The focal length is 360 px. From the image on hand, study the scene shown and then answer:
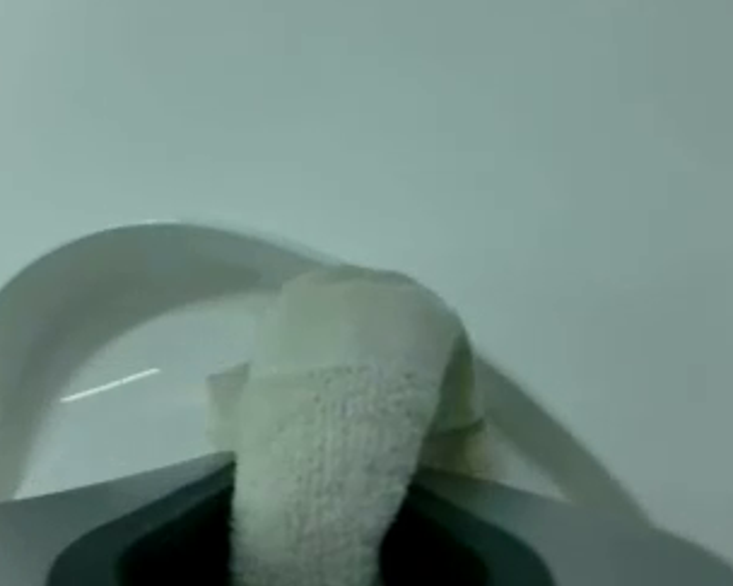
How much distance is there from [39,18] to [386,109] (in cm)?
37.4

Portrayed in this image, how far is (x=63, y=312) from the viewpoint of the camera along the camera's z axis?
13.4cm

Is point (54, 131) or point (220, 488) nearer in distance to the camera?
point (220, 488)

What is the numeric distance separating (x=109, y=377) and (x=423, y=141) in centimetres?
22.1

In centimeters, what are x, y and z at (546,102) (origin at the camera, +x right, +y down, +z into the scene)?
(12.7, -12.8, 22.5)

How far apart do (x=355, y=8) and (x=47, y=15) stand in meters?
0.316

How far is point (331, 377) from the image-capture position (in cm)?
7.4

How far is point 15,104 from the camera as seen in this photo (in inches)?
8.20

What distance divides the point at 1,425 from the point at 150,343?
0.102m

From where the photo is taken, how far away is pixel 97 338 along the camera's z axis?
14.4 cm

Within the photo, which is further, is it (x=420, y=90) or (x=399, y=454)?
(x=420, y=90)

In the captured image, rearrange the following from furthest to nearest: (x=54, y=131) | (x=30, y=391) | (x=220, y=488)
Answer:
(x=54, y=131) → (x=30, y=391) → (x=220, y=488)

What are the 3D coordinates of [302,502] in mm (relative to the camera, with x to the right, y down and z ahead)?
(-12, 43, 67)

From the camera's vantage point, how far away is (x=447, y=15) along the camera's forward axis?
0.227m

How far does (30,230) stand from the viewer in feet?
0.662

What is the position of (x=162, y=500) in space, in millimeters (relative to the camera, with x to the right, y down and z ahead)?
(-42, 46, 65)

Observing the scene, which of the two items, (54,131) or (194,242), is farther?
(54,131)

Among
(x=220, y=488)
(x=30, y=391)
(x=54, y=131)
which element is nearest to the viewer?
(x=220, y=488)

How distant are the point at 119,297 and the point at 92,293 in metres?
0.013

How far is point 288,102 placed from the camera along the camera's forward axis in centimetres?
21.7

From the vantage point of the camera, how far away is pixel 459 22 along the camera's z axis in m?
0.227

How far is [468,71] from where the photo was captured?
8.81 inches

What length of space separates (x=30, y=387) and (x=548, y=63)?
0.382 m
